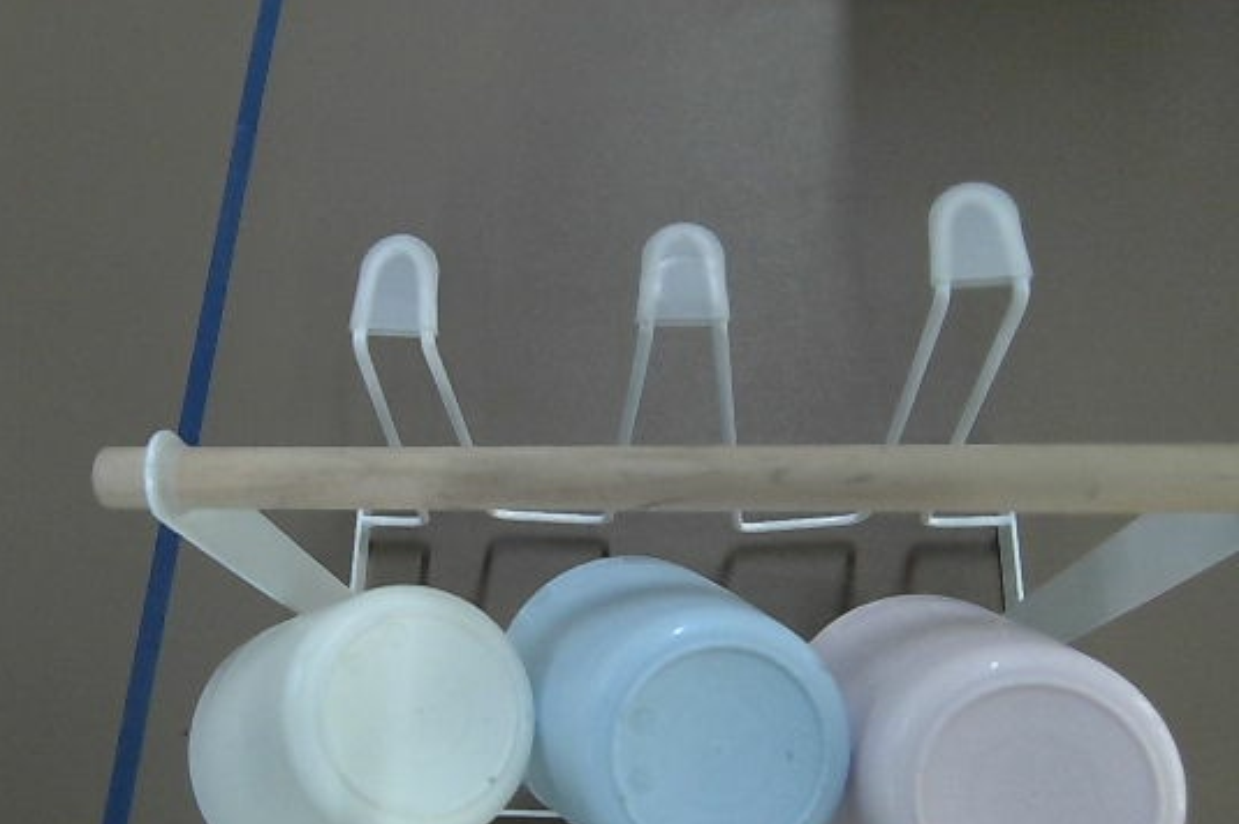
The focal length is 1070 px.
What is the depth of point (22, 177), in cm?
47.3
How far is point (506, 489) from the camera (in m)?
0.217
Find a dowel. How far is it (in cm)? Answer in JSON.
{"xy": [1087, 480], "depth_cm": 20.1}
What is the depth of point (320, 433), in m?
0.420
